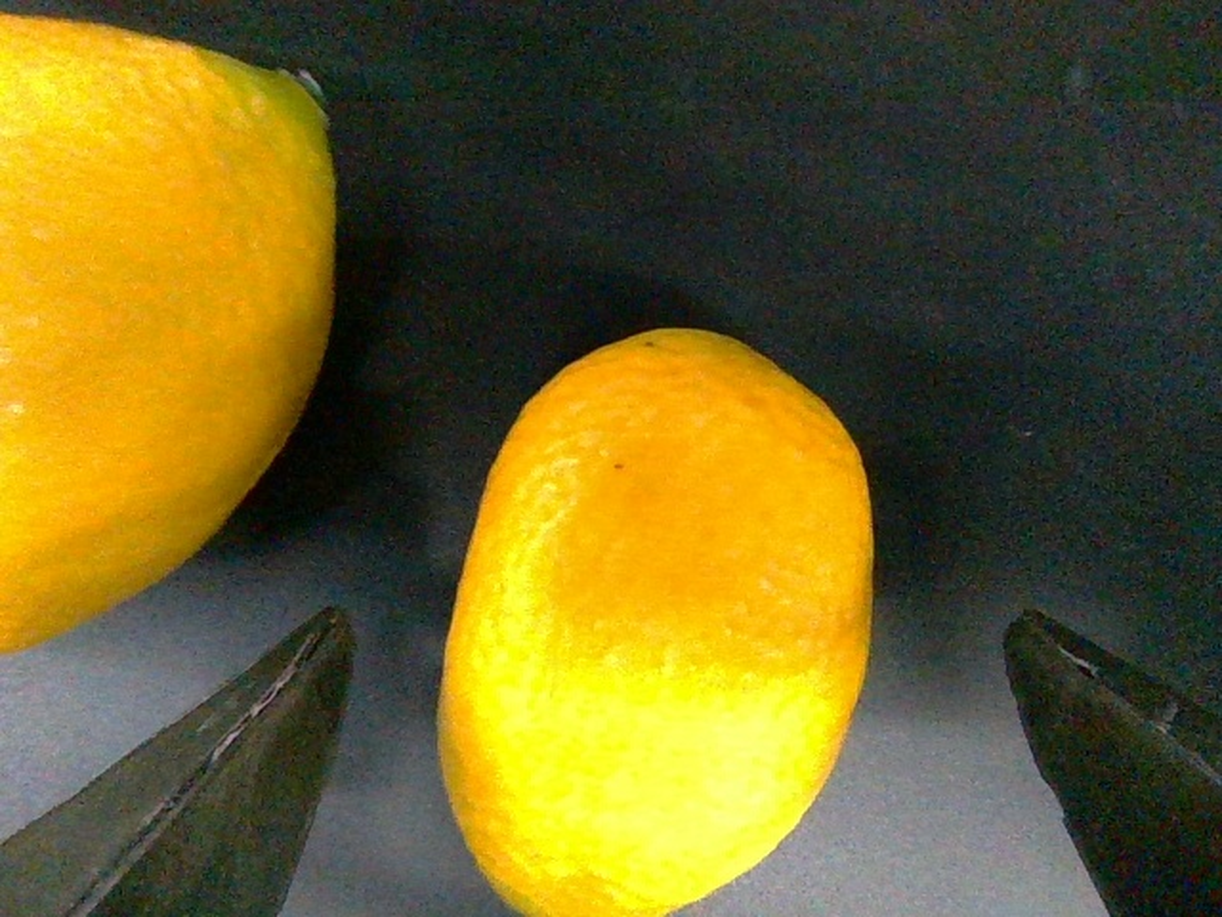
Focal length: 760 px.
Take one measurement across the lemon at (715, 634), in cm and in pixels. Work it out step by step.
True size ≈ 5.1 cm
Edges: (455, 606), (869, 652)
Apparent size = √((869 - 455)² + (652 - 606)²) = 417 px
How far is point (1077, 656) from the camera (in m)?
0.09
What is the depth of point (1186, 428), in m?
0.15
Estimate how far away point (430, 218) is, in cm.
13.6
